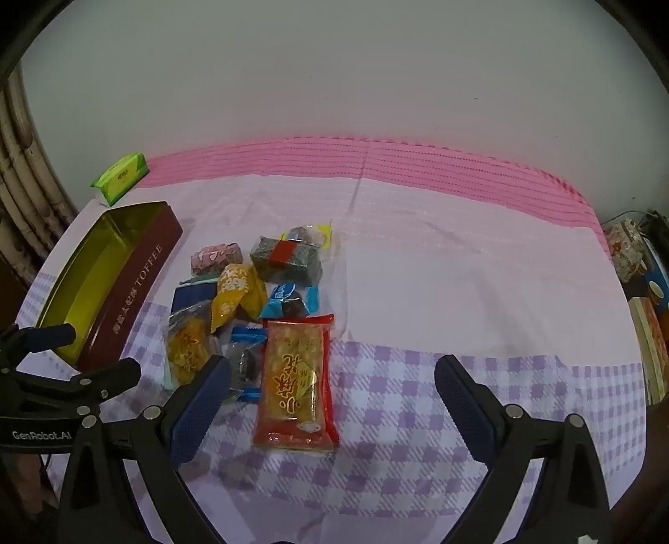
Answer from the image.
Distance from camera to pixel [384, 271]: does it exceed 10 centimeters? Yes
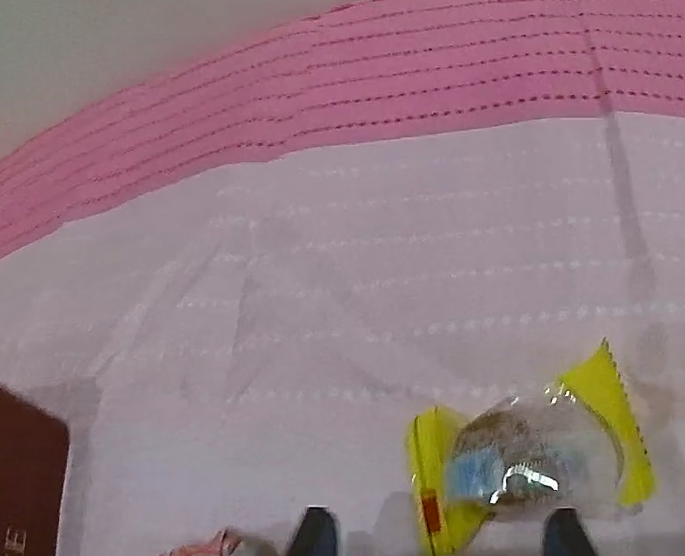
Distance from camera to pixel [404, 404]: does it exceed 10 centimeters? Yes
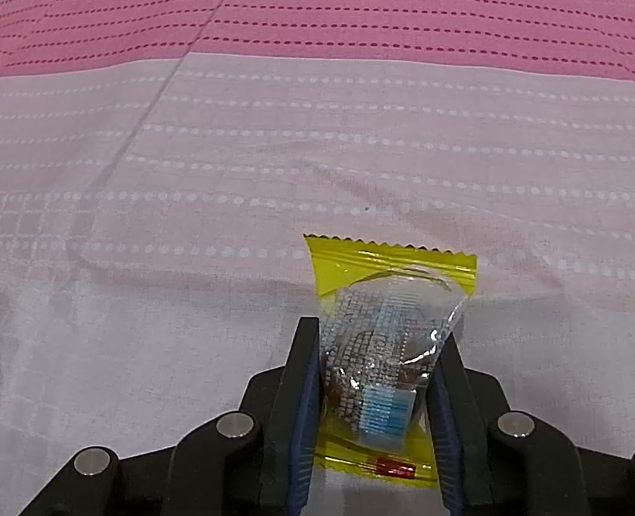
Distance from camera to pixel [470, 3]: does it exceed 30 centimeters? No
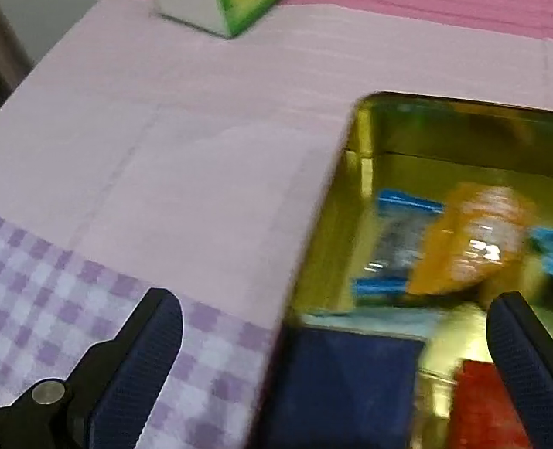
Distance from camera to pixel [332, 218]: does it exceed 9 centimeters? Yes
